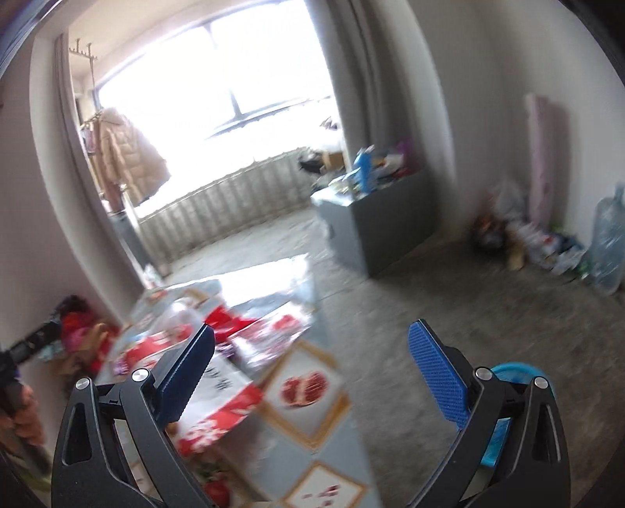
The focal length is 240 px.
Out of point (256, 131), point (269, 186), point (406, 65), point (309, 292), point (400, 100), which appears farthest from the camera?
point (269, 186)

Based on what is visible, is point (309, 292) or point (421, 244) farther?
point (421, 244)

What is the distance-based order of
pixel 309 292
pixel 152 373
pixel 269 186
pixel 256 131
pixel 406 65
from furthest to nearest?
pixel 269 186 > pixel 256 131 > pixel 406 65 > pixel 309 292 > pixel 152 373

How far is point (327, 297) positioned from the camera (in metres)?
1.174

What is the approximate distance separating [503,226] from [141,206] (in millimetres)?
3103

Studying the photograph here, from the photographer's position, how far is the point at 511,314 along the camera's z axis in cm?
67.7

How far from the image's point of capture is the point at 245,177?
2.231 metres

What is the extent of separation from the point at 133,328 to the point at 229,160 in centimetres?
198.9

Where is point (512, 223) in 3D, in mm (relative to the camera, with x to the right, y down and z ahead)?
(1052, -184, 927)

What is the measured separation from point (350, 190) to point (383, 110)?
0.651 meters

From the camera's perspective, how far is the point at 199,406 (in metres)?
0.222

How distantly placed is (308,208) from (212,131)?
4.085 ft

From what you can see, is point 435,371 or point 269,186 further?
point 269,186

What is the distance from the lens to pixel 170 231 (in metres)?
2.316

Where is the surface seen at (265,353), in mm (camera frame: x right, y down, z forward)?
(-71, 148, 350)

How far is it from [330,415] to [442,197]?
131.6 centimetres

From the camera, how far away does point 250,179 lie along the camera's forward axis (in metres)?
2.253

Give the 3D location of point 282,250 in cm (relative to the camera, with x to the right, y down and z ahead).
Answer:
(-21.0, -5.7, 174.7)

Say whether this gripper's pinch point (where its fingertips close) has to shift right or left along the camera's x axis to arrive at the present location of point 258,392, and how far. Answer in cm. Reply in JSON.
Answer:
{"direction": "left", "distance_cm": 7.1}

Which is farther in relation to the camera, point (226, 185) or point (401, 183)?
point (226, 185)

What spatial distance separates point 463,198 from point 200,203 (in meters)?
2.301

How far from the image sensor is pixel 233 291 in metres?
0.534

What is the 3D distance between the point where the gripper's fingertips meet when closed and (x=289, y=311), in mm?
299

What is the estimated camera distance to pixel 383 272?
46.59 inches

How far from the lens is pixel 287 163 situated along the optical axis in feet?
7.340

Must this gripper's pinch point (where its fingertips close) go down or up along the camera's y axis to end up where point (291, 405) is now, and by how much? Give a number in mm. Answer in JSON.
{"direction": "down", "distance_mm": 147}

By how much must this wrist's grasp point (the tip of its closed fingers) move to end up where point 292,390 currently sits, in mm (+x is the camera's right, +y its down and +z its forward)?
(-26, 135, 152)
